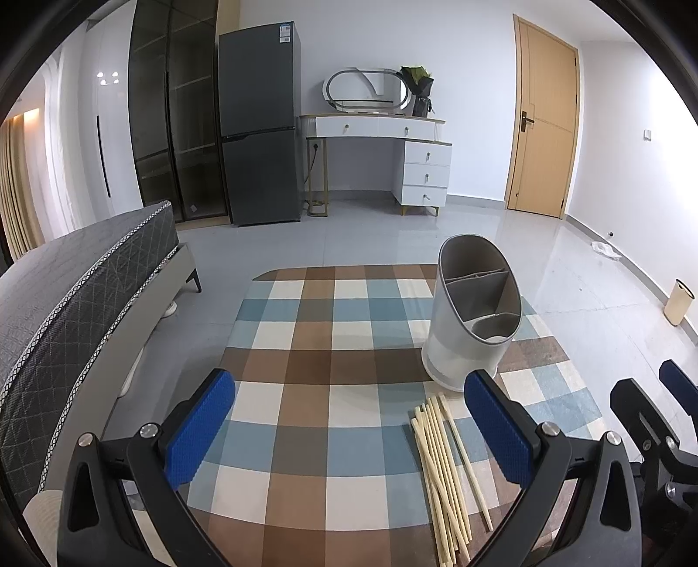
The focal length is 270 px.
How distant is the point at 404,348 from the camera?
1.295 ft

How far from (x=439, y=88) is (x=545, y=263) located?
156.3cm

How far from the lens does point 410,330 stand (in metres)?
0.42

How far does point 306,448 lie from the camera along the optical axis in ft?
0.89

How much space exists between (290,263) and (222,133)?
977mm

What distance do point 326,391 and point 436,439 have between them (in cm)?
15.1

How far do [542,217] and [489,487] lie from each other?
293.6 cm

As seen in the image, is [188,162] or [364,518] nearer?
[364,518]

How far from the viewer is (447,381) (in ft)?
1.04

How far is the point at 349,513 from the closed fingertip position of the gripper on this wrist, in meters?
0.20

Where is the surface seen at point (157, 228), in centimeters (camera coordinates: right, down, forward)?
(-69.3, -25.0, 77.9)

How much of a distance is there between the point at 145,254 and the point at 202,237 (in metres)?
0.98

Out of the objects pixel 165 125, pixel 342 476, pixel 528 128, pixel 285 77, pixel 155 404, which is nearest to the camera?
pixel 342 476

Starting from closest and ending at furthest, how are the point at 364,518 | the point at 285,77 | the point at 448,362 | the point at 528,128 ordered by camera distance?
the point at 364,518 → the point at 448,362 → the point at 285,77 → the point at 528,128

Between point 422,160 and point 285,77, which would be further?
point 422,160

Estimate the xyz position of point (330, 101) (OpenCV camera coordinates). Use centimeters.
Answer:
(-12.6, -144.4, 159.8)

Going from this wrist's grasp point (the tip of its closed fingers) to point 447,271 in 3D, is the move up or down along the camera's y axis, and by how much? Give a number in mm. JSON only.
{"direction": "up", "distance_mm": 65}

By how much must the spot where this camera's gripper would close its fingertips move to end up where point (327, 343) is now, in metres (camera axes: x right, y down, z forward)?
(-0.030, 0.034, 0.274)

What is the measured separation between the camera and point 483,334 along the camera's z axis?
0.927 feet

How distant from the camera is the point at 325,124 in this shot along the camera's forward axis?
1.38 meters

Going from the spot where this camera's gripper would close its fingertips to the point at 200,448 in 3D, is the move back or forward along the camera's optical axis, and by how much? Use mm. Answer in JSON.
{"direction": "back", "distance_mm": 59}

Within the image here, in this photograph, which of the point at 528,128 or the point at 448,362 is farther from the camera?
the point at 528,128

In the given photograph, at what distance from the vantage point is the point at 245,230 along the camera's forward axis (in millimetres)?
1654

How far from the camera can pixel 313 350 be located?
1.291 ft

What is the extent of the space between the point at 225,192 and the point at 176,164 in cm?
46.3

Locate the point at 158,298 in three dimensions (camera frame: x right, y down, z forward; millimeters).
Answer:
(-655, 3, 763)

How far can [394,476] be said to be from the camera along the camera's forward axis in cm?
24.0
